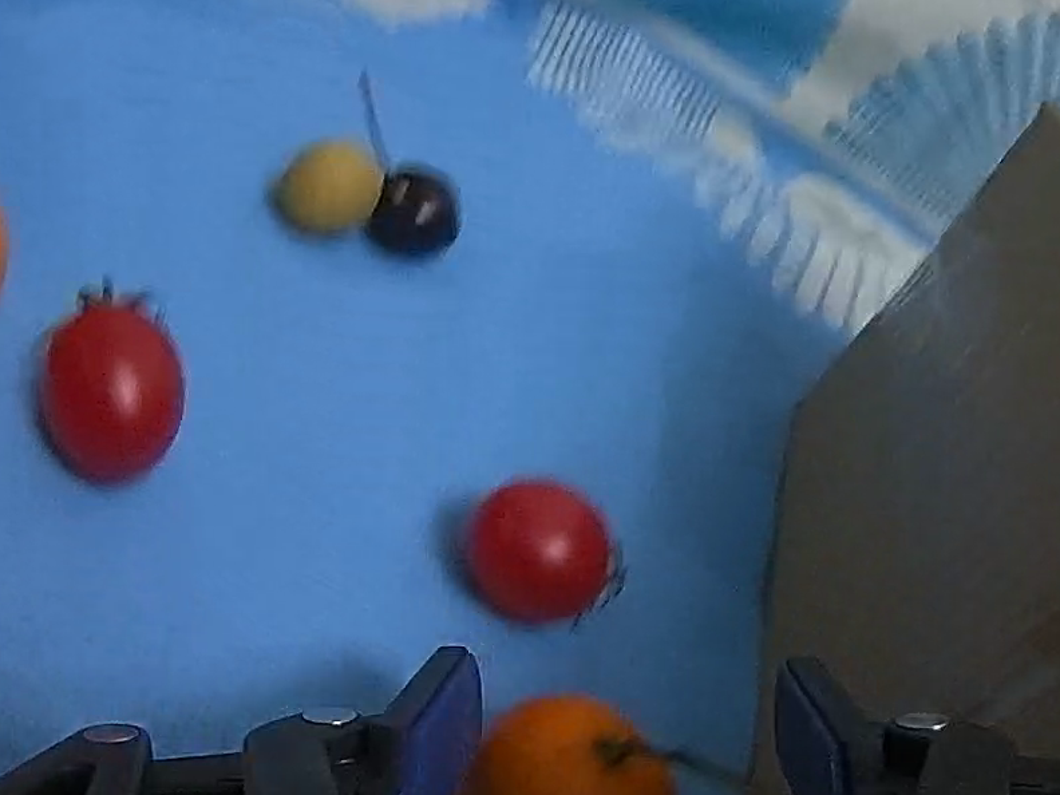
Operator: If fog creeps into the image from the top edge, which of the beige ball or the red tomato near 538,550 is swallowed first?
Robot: the beige ball
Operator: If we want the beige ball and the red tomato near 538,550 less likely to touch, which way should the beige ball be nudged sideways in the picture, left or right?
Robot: left
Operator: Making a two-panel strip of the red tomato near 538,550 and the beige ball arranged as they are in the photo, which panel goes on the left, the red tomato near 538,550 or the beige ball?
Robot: the beige ball
